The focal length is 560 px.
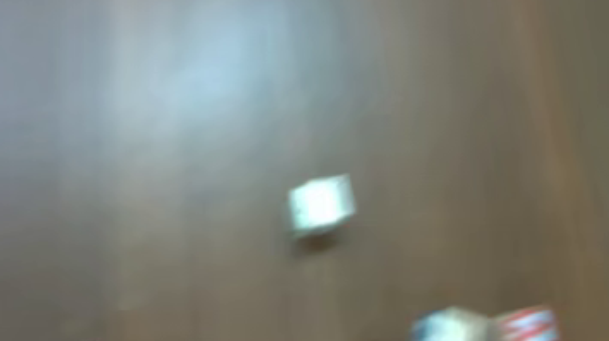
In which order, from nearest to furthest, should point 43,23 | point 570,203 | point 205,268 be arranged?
point 205,268 < point 43,23 < point 570,203

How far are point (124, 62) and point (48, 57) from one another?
0.048 meters

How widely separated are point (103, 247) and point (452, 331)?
23.8cm

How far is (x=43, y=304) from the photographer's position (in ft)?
1.173

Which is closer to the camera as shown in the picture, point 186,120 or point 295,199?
point 295,199

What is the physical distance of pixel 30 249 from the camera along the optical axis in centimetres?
36.6

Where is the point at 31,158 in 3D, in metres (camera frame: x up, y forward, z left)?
(0.008, 0.383, 0.175)

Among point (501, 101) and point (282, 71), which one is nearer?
point (282, 71)

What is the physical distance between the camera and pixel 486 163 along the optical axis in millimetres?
462

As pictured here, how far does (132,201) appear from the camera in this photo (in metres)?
0.388

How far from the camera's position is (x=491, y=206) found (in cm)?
44.9

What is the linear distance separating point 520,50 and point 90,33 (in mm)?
369

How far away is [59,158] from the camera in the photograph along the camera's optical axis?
38.7 cm

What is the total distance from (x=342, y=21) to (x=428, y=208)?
174 mm

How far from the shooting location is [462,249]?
43.1cm

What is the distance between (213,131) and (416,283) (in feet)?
0.617

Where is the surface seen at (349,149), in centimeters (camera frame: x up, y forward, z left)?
(1.6, 43.6, -3.6)

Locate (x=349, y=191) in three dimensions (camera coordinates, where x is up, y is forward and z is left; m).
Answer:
(-0.016, 0.425, -0.035)

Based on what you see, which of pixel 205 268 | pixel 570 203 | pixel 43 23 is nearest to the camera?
pixel 205 268

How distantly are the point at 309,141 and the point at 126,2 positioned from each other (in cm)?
17.0

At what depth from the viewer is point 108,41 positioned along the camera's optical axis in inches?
16.54

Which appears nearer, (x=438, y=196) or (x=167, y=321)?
(x=167, y=321)

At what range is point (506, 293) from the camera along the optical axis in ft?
1.404
